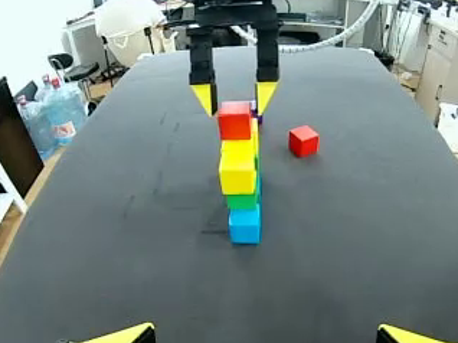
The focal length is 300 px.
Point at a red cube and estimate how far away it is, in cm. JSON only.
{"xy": [235, 123], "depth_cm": 28.5}
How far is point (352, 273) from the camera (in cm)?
30.2
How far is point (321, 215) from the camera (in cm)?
35.4
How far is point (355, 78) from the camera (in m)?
0.62
